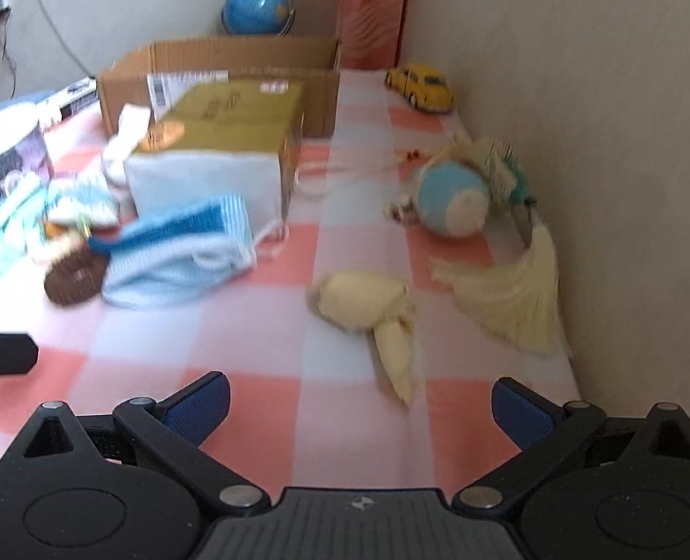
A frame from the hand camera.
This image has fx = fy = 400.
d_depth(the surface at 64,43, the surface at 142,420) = 38.3 inches.
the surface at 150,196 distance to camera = 8.6 inches.
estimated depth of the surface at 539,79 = 9.7 inches.
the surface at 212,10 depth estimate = 42.0 inches.
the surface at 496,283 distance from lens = 8.7 inches.
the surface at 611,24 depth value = 6.1 inches.
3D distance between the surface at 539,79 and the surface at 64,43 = 63.4 inches.
